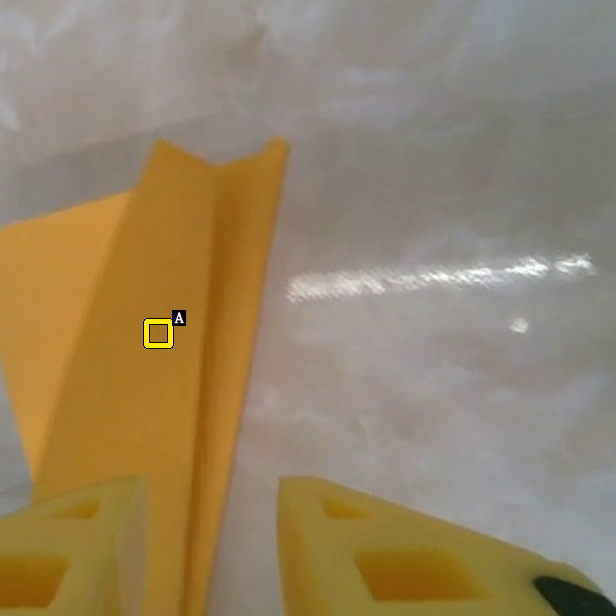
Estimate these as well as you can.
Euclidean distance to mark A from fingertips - 7.9 centimetres
